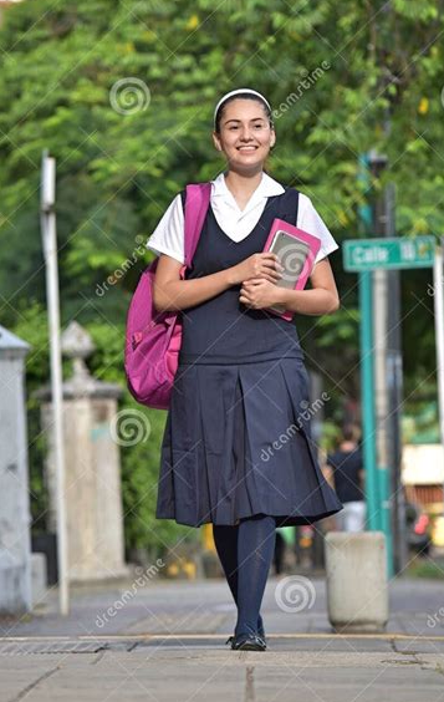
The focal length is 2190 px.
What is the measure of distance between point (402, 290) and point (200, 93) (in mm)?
4628

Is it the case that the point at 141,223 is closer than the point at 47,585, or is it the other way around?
the point at 47,585

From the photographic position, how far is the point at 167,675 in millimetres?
6211

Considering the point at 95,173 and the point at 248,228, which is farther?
the point at 95,173

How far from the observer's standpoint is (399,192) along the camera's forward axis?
91.0 feet

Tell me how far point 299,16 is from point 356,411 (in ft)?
58.7

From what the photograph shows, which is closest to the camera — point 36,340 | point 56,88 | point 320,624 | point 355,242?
point 320,624

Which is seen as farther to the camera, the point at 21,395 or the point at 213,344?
the point at 21,395

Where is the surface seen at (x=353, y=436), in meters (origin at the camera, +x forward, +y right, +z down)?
(27.47, 1.65, 1.07)

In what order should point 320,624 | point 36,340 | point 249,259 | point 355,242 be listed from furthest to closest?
point 36,340 → point 355,242 → point 320,624 → point 249,259

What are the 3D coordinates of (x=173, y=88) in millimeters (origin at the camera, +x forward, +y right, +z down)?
(29963, -663, -3578)

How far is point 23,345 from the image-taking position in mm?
15979

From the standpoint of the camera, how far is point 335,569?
11507 millimetres

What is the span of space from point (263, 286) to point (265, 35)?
460 inches

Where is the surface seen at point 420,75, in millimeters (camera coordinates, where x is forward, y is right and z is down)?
(16983, 1541, -2133)

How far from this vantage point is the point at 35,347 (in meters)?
26.1

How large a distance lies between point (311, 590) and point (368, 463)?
7526mm

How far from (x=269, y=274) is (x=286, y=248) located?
173 mm

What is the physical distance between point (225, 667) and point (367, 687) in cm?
69

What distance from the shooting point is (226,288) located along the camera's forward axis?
758 cm

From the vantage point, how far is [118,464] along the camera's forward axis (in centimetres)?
2451

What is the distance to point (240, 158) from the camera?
25.4 feet

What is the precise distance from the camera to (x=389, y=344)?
86.9 feet
